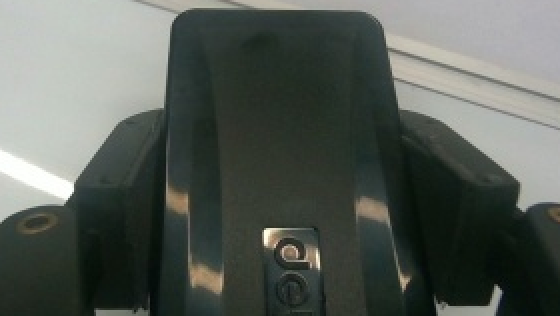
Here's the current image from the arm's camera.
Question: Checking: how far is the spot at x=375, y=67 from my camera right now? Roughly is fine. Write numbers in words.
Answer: Ninety-eight millimetres

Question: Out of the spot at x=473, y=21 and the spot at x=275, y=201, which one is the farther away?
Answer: The spot at x=473, y=21

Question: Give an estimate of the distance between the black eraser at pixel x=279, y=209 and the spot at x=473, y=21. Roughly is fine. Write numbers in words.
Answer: One hundred thirty-six millimetres

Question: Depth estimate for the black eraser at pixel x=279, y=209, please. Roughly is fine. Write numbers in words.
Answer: Eighty millimetres

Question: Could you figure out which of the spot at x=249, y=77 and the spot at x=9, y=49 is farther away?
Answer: The spot at x=9, y=49

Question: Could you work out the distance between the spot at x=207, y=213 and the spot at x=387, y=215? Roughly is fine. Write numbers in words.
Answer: Thirty-three millimetres

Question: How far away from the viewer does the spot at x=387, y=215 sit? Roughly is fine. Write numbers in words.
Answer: Eighty-two millimetres

